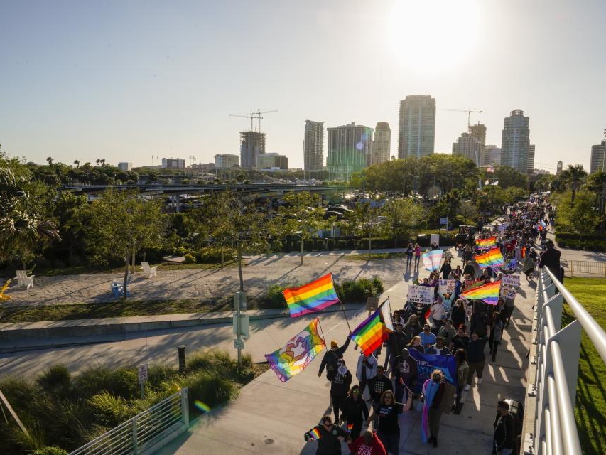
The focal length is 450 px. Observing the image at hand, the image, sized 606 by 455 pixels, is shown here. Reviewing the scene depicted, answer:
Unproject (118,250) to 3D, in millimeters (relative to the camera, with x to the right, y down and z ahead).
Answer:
(-8291, 1041, 20279)

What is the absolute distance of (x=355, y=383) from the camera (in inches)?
455

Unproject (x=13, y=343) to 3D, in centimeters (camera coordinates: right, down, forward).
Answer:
(-999, 399, 1571)

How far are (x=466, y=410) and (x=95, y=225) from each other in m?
18.7

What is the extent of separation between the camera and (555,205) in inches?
2879

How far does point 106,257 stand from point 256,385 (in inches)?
596

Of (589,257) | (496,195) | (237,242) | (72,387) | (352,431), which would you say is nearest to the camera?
(352,431)

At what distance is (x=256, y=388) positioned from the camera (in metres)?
11.3

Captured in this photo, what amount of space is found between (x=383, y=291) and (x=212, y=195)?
1078 cm

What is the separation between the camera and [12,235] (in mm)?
8921

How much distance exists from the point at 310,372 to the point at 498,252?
10.0 meters

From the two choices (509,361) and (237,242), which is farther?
(237,242)

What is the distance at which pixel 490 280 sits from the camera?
53.3 feet

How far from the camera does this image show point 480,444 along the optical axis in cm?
860

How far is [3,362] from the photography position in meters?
14.3

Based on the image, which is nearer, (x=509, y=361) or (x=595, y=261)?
(x=509, y=361)

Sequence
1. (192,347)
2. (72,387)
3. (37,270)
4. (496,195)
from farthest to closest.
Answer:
(496,195)
(37,270)
(192,347)
(72,387)

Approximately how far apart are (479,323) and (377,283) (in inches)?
378

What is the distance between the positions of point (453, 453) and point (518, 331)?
8.31 metres

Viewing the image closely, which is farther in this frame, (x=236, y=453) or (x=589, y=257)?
(x=589, y=257)

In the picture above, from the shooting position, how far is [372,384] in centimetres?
904

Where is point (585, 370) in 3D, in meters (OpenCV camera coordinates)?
(5.40, 2.73, 8.34)

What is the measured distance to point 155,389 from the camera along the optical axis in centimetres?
1133
